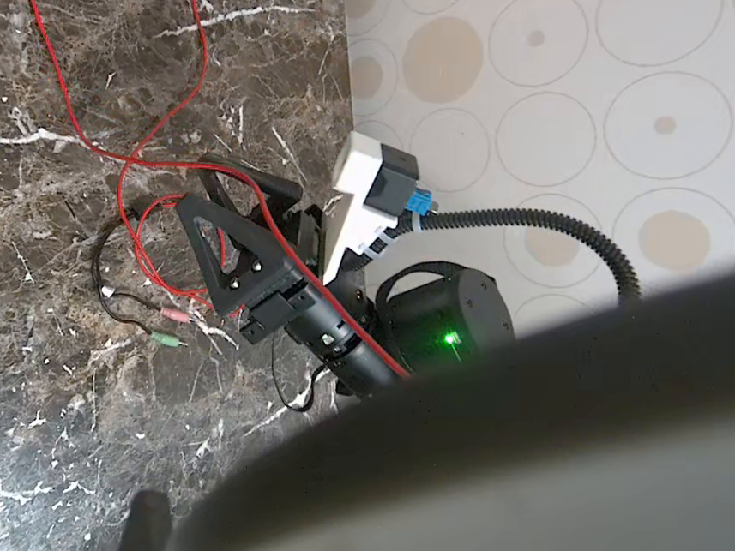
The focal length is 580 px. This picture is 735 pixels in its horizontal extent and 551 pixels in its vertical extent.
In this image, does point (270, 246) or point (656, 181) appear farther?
point (656, 181)

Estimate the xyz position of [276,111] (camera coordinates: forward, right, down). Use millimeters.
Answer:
(647, -102, -175)

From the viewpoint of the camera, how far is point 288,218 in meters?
0.427

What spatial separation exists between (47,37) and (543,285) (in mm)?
625

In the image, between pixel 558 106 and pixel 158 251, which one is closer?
pixel 158 251

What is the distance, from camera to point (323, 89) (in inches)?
28.67

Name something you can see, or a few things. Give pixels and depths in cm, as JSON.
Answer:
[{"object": "green plug", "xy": [165, 339], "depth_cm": 50.8}]

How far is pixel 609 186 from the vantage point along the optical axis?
747mm

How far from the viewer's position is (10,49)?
36.2 cm

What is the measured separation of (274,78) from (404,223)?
1.065 feet

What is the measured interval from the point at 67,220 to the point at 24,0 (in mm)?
165

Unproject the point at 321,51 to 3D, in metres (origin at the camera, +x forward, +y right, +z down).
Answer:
(0.722, -0.057, -0.265)

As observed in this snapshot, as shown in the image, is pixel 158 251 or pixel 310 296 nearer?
pixel 310 296

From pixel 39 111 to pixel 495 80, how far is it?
0.572 metres

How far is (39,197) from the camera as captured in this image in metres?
0.390

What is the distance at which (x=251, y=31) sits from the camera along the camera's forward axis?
0.605 meters

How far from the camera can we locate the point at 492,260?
2.689 ft

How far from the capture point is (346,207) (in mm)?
386
